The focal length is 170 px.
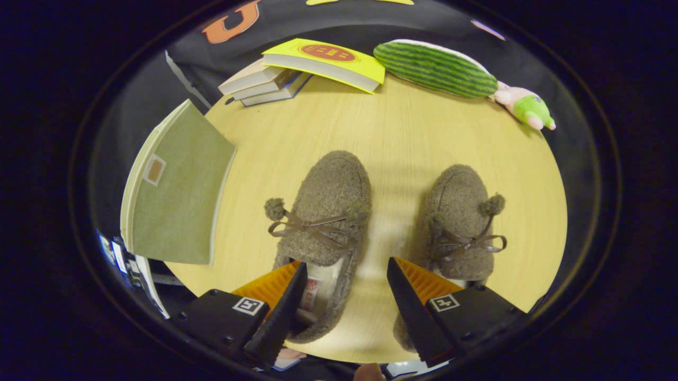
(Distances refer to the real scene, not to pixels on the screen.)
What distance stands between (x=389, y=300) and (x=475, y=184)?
16.8 cm

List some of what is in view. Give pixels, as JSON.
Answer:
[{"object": "green striped plush cushion", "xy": [434, 67]}, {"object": "yellow book", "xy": [328, 63]}, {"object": "black cloth wall", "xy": [371, 29]}]

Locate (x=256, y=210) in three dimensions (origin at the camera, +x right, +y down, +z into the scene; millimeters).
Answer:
(-133, 23, 237)

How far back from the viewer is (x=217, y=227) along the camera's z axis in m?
0.24

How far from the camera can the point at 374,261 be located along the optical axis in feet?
0.60

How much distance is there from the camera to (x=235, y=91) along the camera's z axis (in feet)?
0.92

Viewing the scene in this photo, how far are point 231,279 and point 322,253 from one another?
211 millimetres

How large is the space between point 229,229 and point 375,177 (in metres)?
0.25

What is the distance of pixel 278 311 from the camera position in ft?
0.22

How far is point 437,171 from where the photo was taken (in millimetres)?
210

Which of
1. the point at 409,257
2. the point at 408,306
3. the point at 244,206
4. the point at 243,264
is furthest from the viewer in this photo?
the point at 244,206

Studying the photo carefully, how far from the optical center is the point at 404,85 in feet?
0.96

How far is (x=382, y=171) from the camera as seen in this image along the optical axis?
22.4cm

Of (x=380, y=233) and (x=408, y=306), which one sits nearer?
(x=408, y=306)

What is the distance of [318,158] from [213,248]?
258 mm

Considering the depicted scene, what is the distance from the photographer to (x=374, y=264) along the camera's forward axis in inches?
7.10

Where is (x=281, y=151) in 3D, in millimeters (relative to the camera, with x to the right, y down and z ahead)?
(-108, -90, 273)
